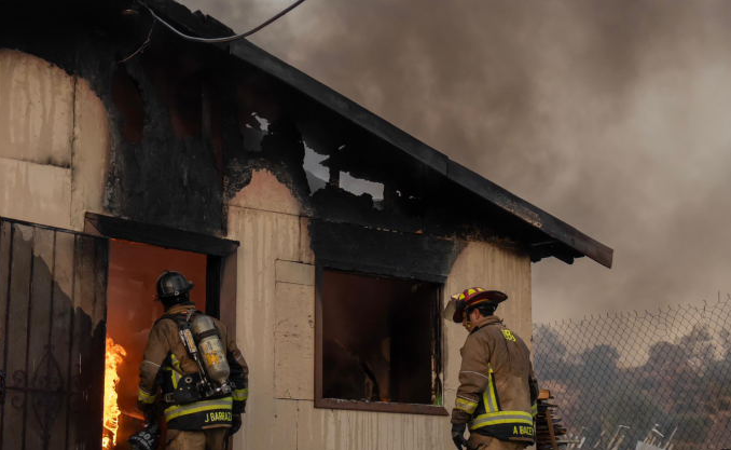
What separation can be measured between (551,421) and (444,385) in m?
1.87

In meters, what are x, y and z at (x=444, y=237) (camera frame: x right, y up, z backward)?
(0.70, -0.12, -9.60)

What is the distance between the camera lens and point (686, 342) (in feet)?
46.8

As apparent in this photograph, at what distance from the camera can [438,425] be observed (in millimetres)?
9153

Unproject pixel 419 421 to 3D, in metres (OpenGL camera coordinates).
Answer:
(0.46, -1.67, -9.04)

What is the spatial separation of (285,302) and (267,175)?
104 centimetres

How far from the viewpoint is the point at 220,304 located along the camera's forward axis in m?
8.08

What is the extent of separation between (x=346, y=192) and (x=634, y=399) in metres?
19.8

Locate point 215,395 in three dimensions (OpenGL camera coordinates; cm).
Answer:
(-104, -117, -719)

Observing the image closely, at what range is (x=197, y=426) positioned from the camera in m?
7.12

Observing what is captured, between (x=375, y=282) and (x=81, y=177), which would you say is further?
(x=375, y=282)

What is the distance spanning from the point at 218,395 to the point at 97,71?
8.25 feet

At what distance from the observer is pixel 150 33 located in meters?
7.83

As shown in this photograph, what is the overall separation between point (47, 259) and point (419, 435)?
3.65 meters

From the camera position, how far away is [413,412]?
901cm

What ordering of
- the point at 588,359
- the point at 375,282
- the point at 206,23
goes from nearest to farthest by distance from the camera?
1. the point at 206,23
2. the point at 375,282
3. the point at 588,359

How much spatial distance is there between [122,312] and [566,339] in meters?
5.09

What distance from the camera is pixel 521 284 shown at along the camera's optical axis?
10.1m

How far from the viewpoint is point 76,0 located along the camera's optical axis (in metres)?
7.29

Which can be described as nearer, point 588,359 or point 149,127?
point 149,127

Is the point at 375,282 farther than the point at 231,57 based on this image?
Yes

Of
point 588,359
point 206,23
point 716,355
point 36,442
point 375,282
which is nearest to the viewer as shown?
point 36,442

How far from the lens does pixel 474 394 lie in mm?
7305
